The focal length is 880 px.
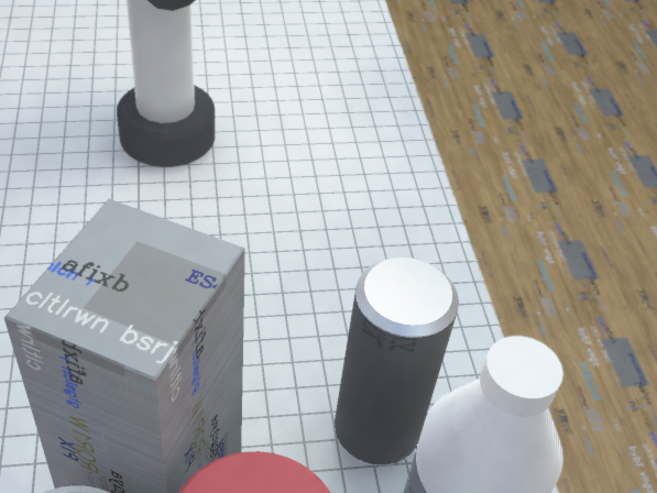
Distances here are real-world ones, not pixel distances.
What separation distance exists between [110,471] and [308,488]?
0.318 ft

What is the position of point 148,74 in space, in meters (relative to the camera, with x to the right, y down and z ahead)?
(-0.134, -0.128, 0.647)

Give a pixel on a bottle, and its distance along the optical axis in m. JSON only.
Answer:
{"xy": [489, 445], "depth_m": 0.360}

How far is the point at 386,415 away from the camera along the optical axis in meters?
0.484

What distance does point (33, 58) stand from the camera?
78.0 centimetres

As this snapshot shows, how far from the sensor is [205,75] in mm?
783

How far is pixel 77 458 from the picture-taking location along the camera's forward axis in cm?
40.0

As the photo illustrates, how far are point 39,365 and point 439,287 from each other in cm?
20.2

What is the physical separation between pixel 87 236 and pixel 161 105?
1.030 feet

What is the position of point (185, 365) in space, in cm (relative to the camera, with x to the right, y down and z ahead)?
(-5.8, 4.8, 35.1)

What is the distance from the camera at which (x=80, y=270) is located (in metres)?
0.357

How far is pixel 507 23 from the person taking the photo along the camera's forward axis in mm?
2564

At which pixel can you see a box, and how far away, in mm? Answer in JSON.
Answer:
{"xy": [134, 357], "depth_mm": 330}

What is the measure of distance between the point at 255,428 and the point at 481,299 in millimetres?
192

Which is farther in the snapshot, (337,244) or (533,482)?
(337,244)

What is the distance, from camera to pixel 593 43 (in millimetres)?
2526

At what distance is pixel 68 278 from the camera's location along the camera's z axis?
353 millimetres

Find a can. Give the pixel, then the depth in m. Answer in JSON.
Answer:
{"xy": [393, 358], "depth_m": 0.447}
